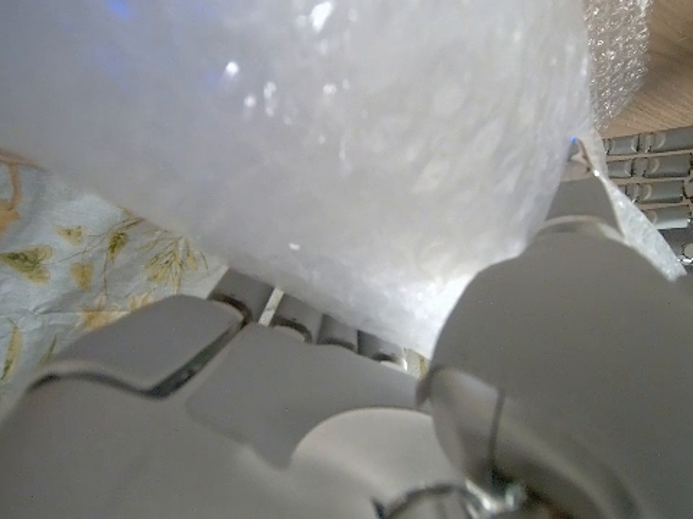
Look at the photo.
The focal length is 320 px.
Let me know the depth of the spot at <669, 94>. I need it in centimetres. about 31.9 cm
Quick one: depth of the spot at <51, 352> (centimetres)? about 41.8 cm
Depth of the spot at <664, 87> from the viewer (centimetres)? about 31.0 cm
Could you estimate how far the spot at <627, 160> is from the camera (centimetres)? about 28.6 cm
